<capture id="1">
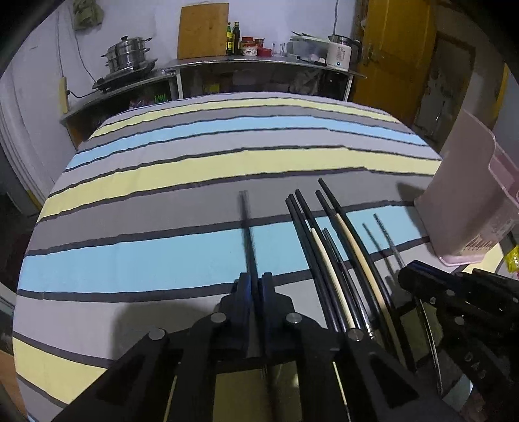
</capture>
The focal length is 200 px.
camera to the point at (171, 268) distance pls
131 mm

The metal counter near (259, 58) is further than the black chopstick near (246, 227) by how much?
655 mm

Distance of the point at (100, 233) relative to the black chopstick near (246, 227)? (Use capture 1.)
138 mm

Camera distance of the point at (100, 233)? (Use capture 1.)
143 mm

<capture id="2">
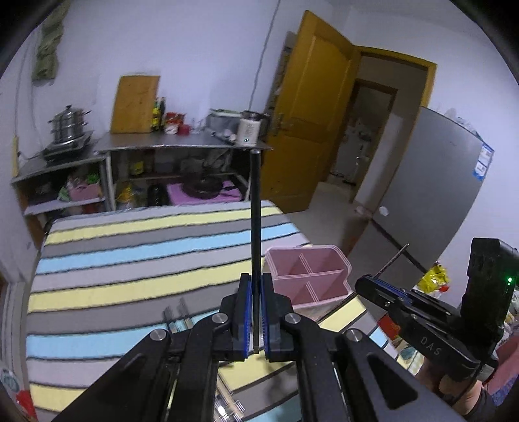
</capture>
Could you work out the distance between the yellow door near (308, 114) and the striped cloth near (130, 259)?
1636 mm

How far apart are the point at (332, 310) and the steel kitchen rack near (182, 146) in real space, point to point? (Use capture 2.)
1090 mm

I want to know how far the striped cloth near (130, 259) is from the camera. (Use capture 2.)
374 mm

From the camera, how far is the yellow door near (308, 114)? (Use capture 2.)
1437 mm

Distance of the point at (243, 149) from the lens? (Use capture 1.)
218 mm

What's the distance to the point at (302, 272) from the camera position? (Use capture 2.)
333 mm

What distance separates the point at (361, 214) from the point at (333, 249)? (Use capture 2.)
2586 mm

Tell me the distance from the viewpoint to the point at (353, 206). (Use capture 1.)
174 mm

